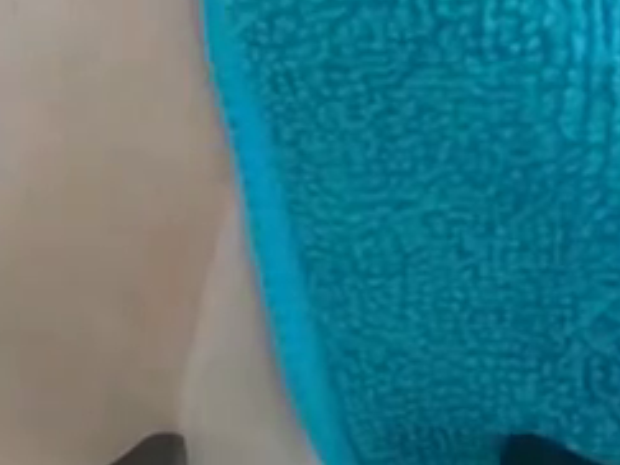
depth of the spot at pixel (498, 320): 106mm
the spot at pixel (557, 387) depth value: 107mm
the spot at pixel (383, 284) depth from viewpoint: 104mm
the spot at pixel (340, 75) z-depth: 99mm
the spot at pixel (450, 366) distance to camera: 106mm
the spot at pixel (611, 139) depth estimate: 100mm
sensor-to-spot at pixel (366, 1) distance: 96mm
